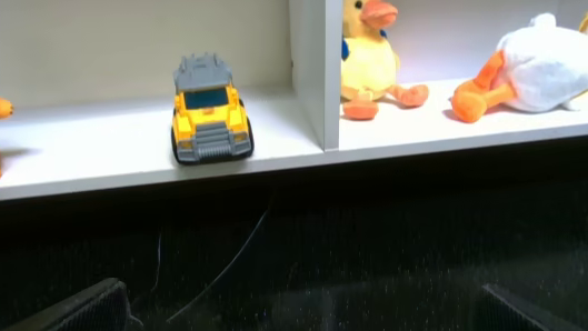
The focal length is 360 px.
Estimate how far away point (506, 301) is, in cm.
8.6
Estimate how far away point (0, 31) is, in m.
0.38
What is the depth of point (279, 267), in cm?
32.6
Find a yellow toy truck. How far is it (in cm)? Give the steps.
Position in the image: (212, 136)
Opposite edges: (173, 112), (242, 103)
Apparent size = sqrt((242 - 173)^2 + (112 - 103)^2) = 70 px
Physical size: about 5.4 cm
Depth = focal length * physical size / apparent size = 360 * 5.4 / 70 = 27.8 cm
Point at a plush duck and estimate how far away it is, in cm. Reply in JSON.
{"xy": [554, 61], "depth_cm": 30.2}
